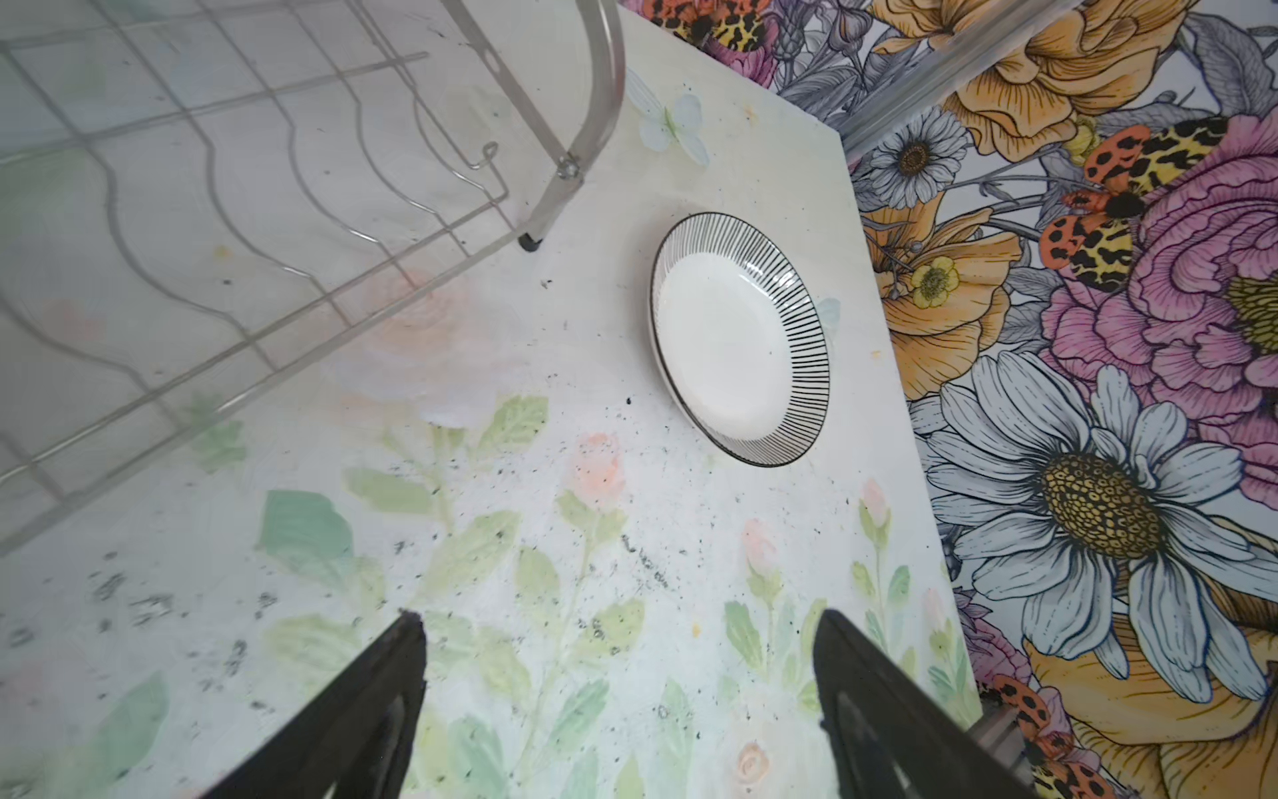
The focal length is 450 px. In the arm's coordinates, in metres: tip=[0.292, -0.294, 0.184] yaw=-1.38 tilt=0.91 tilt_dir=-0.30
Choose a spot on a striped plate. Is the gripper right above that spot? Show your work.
Striped plate: pixel (740, 337)
Spot straight below the gripper: (453, 578)
Offset right in the image: about 0.232 m
Offset up in the image: about 0.183 m
Image right, in the arm's axes = (cos(yaw), sin(yaw)) = (cos(-1.38), sin(-1.38)) = (0.190, -0.982)
Image up, in the arm's axes = (-sin(yaw), cos(yaw)) = (0.982, 0.190)
Move = offset right * image right + offset up * image up = 0.232 * (0.190, -0.982) + 0.183 * (0.982, 0.190) = (0.224, -0.193) m
New position = tip + move = (0.292, -0.294) + (0.224, -0.193) = (0.516, -0.487) m
Length of the move = sqrt(0.224^2 + (-0.193)^2) = 0.296 m
Lined up (within 0.02 m)? 0.296 >= 0.02, so no
